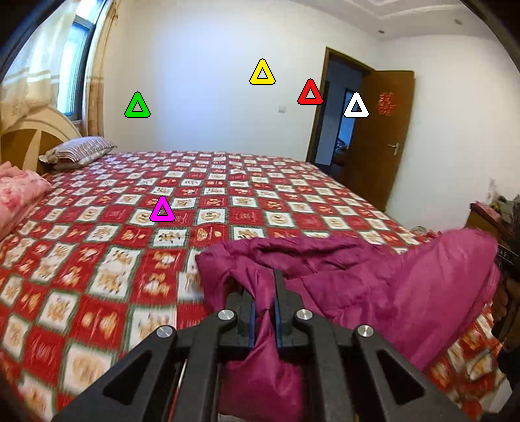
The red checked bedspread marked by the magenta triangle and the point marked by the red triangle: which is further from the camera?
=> the point marked by the red triangle
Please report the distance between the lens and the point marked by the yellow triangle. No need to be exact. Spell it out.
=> six feet
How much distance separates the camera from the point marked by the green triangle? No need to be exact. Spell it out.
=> five feet
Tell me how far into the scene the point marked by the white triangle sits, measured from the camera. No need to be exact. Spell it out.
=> twelve feet
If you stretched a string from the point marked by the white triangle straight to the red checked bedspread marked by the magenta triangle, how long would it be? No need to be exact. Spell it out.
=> sixteen feet
